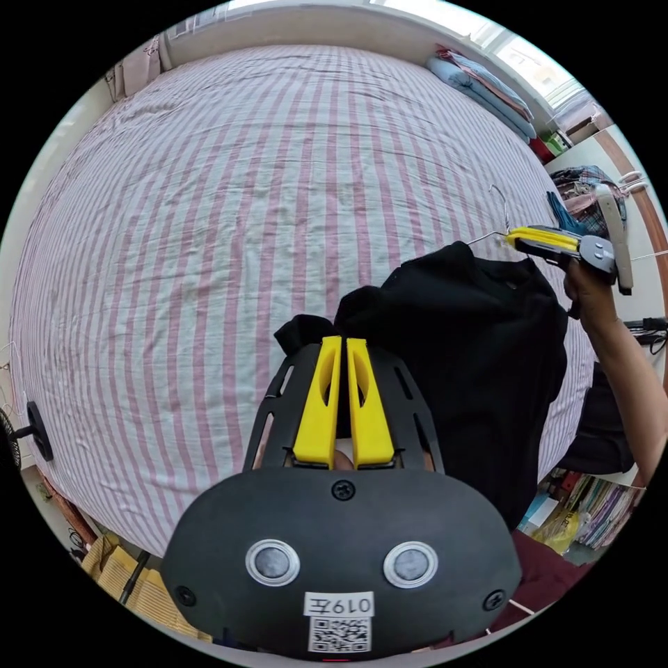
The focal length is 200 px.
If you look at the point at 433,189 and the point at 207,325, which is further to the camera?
the point at 433,189

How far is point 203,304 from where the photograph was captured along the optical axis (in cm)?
20.5

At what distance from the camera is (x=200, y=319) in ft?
0.669

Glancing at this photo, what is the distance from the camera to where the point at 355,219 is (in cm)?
24.1

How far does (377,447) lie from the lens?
6.4cm

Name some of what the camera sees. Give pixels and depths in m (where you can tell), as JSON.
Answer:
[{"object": "striped bed", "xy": [243, 209], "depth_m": 0.216}, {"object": "black shirt", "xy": [479, 355]}]

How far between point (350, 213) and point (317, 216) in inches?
1.81

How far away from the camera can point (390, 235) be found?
0.245m

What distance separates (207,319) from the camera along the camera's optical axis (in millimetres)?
206

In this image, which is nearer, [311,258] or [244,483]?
[244,483]

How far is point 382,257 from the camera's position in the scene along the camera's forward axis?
0.789 ft

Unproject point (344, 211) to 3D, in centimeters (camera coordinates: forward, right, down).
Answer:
(24.0, 1.0, -17.8)

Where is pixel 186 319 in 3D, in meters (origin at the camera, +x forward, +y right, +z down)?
(0.200, -0.187, -0.025)

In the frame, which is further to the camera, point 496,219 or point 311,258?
point 496,219

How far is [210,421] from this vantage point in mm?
200

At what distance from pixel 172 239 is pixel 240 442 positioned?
11.33 inches

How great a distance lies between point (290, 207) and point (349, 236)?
0.092 meters

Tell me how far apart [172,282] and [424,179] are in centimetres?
43.0
